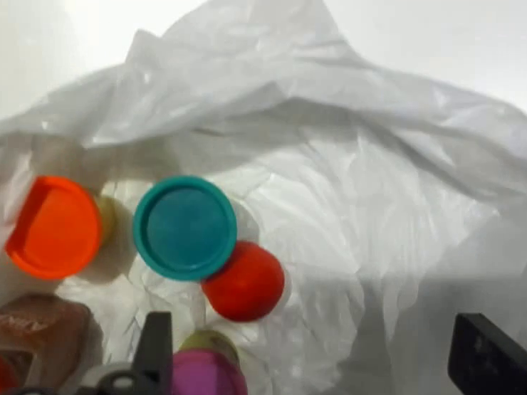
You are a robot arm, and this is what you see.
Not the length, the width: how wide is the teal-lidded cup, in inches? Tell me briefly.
Best guess: 2.0 inches.
